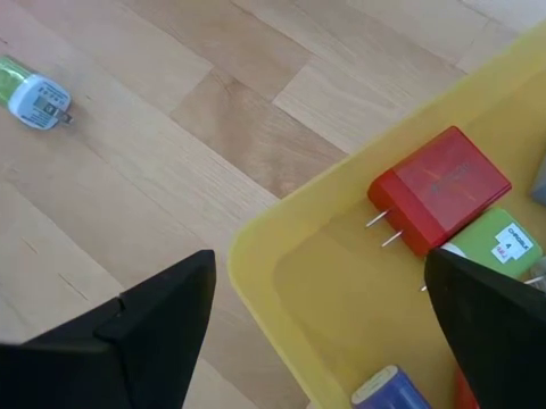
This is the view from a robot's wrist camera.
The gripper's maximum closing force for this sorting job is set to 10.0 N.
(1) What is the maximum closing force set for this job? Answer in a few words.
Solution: 10.0 N
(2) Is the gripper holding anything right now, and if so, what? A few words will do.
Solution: Nothing, its fingers are open
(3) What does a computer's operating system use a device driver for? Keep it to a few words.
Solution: Communicating with a hardware device
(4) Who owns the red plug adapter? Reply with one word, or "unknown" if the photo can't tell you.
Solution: Unknown
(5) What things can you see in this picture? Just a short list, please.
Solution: Yellow bin, plug adapters, blue cylindrical object, wooden surface, black gripper fingers
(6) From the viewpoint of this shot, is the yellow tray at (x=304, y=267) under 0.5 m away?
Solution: Yep
